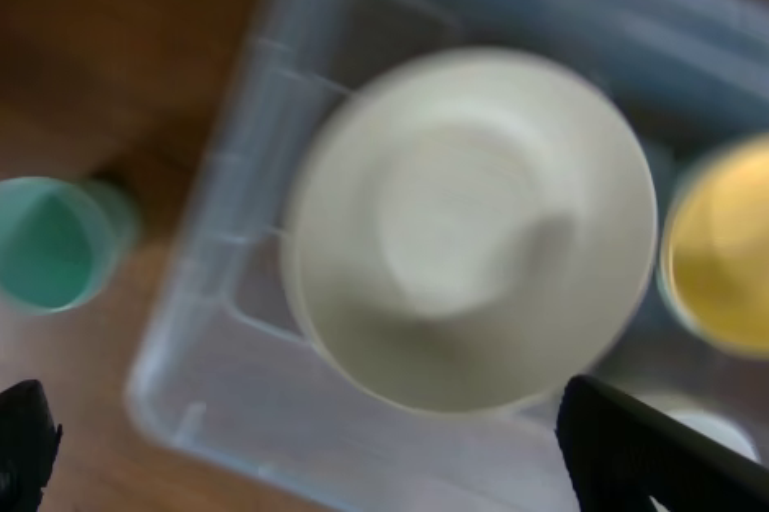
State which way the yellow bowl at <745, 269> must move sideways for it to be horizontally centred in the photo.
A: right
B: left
B
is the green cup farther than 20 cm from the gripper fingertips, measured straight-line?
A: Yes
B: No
A
